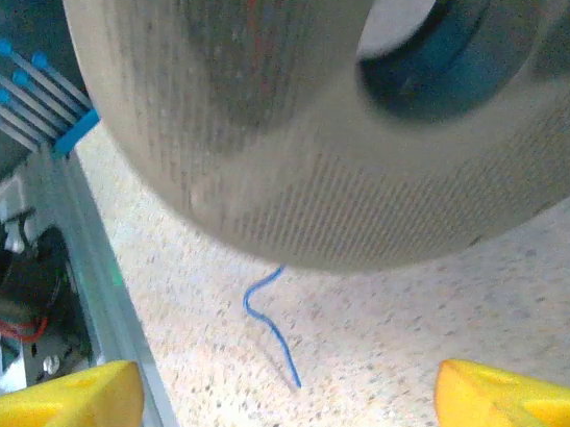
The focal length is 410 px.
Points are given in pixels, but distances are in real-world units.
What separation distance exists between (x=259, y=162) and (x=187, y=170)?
2.3cm

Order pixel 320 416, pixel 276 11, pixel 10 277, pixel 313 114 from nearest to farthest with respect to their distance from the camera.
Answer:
pixel 276 11, pixel 313 114, pixel 320 416, pixel 10 277

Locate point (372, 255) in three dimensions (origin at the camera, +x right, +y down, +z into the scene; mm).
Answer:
(36, 18, 169)

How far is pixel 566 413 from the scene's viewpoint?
0.230 feet

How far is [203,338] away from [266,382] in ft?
0.223

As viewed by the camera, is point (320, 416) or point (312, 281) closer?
point (320, 416)

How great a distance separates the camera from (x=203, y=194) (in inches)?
5.25

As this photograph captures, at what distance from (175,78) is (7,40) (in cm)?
59.1

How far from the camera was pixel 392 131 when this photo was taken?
132mm

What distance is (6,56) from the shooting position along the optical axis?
55.5 cm

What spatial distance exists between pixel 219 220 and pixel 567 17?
0.120 metres

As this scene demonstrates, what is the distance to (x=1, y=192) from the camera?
61.7 cm

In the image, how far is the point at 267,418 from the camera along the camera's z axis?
0.862ft

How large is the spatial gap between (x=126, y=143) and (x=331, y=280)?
0.675 ft

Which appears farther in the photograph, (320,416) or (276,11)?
(320,416)

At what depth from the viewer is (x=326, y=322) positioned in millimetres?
279

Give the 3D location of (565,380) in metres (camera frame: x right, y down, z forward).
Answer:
(0.144, 0.086, 0.205)

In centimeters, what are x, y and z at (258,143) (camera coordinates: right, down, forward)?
(-0.8, -2.1, 12.3)

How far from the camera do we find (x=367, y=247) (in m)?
0.164

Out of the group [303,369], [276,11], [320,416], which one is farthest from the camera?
[303,369]

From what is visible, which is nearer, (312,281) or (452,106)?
(452,106)

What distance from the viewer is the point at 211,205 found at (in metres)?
0.137

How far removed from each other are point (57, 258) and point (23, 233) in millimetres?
65
